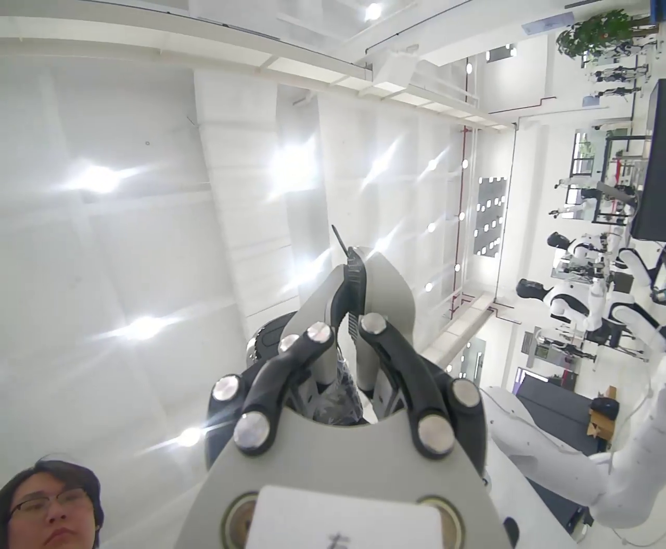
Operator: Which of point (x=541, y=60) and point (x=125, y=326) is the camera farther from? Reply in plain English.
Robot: That would be point (x=541, y=60).
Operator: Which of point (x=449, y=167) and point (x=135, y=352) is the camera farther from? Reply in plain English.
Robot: That would be point (x=449, y=167).
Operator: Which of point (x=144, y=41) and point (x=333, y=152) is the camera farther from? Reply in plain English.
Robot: That would be point (x=333, y=152).
